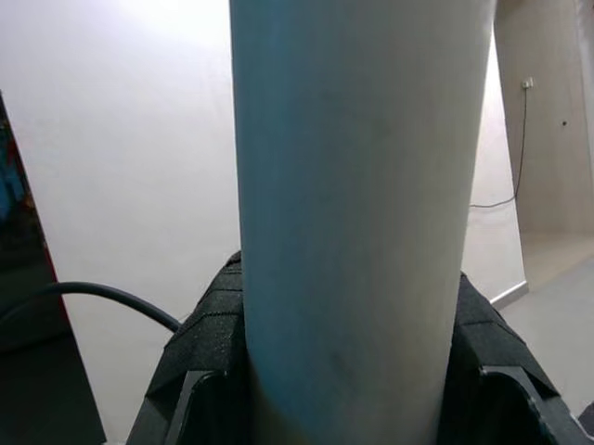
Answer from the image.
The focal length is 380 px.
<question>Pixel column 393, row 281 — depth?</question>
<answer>Estimated at 0.054 m.</answer>
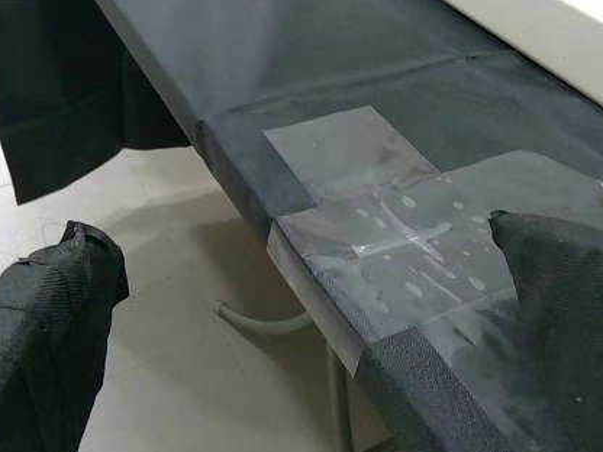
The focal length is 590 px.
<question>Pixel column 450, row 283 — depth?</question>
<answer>Estimated at 0.197 m.</answer>
